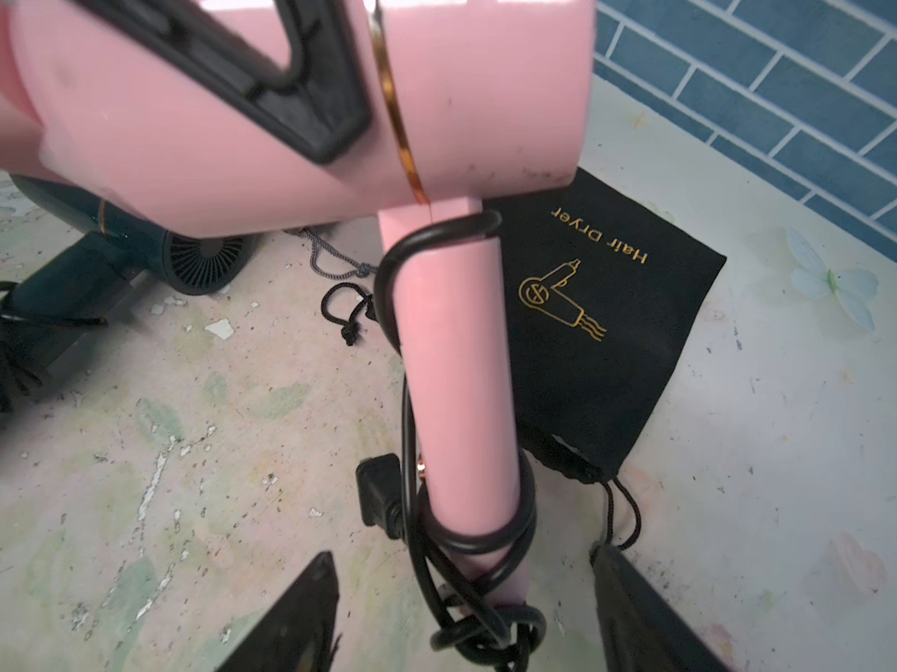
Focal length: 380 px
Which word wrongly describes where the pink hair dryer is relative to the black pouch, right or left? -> right
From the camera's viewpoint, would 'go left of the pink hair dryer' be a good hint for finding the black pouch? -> no
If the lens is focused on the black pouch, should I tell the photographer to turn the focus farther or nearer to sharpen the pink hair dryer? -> nearer
